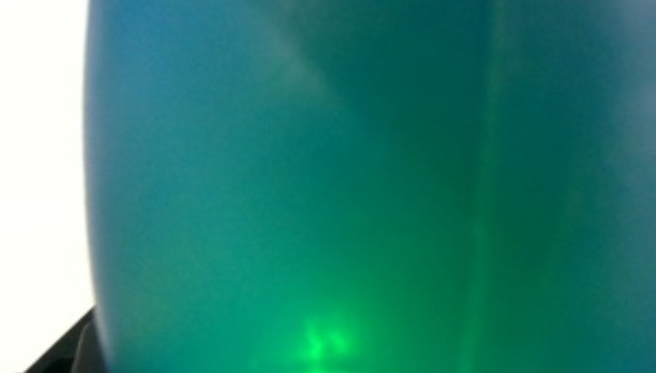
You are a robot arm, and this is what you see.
Q: Depth comparison between pixel (38, 1) and pixel (55, 116): which is farther?
A: pixel (38, 1)
Q: Looking at this photo, what's the depth of pixel (70, 118)?
A: 9 inches
Q: From where this photo was taken, how far away is pixel (1, 238)?
A: 8 inches
Q: is pixel (38, 123) closer than 6.7 inches to the camera
A: no
